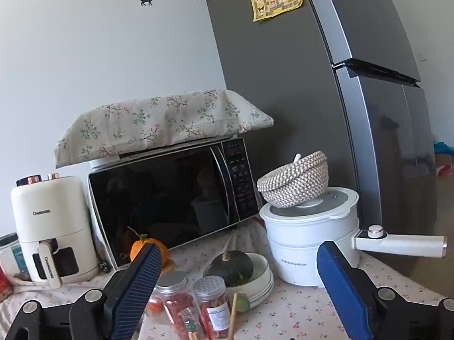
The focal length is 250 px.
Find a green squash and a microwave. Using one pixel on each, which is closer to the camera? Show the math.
Green squash: at (233, 266), depth: about 50.2 cm
Microwave: at (179, 196), depth: about 62.3 cm
Comparison: 50.2 < 62.3
Closer: green squash
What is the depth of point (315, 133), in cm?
72.1
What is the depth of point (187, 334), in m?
0.39
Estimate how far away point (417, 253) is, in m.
0.37
